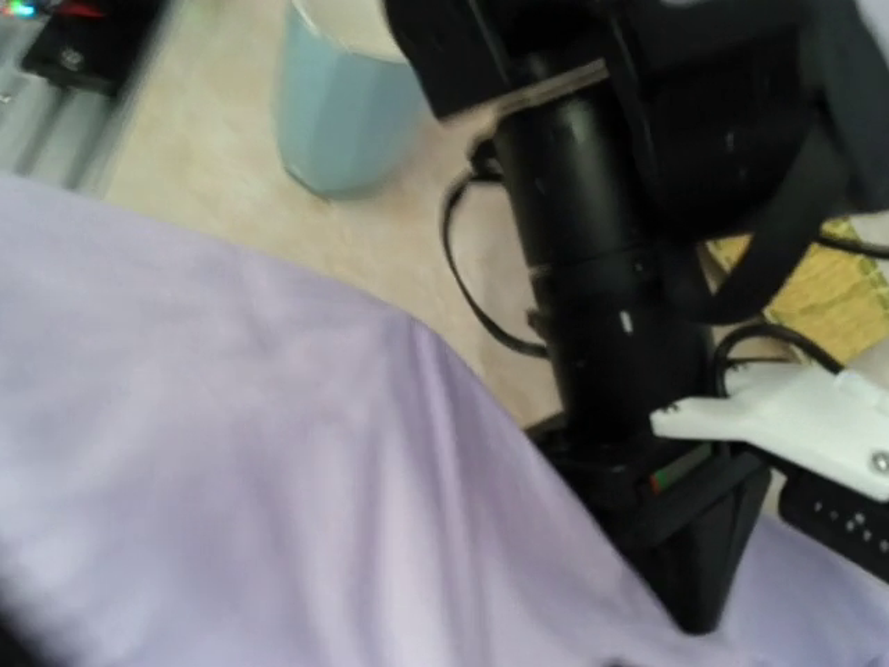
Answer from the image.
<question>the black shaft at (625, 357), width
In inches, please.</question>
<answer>Approx. 1.6 in.</answer>
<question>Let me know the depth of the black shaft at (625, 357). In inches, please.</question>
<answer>Approx. 8.5 in.</answer>
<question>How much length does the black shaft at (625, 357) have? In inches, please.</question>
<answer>Approx. 4.0 in.</answer>
